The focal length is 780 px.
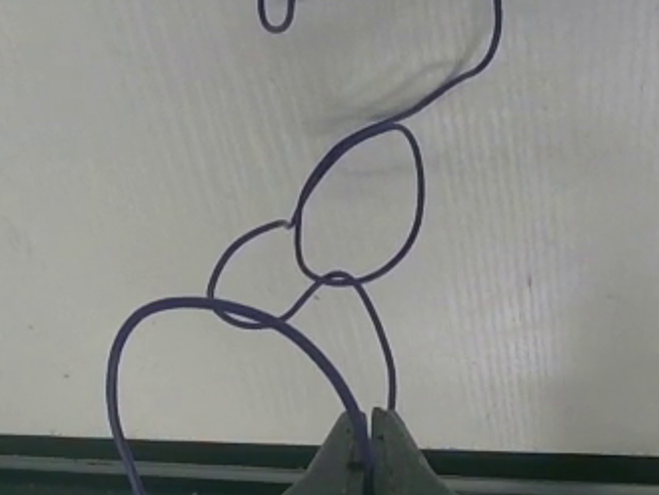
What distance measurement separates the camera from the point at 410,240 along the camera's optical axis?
0.892ft

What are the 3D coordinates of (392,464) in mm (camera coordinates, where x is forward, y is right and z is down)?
(109, 9, 31)

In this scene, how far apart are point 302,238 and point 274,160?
0.03 meters

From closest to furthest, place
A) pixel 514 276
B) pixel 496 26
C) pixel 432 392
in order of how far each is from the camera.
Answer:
pixel 496 26 < pixel 514 276 < pixel 432 392

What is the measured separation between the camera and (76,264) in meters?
0.32

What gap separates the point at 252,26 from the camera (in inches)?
9.57

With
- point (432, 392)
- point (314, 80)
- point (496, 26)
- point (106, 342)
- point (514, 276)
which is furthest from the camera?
point (106, 342)

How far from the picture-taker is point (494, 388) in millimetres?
301

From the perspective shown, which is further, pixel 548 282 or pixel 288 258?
pixel 288 258

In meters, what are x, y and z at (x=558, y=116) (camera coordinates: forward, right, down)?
(0.235, 0.069, -0.039)

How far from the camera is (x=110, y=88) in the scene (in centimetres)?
26.7

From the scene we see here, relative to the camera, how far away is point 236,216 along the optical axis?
28.3cm

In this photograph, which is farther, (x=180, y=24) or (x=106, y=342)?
(x=106, y=342)

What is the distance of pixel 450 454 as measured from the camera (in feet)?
1.09

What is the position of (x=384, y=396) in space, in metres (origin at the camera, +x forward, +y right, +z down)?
(0.317, 0.023, 0.062)

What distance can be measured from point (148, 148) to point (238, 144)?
0.109 feet

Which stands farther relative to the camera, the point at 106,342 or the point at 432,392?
the point at 106,342

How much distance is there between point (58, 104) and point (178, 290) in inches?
3.17

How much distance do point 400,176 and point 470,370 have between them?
0.09 meters

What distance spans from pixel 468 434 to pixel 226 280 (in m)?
0.12

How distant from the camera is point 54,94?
27.3cm

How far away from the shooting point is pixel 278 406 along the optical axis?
0.34m

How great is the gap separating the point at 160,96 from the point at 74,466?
22.5 centimetres
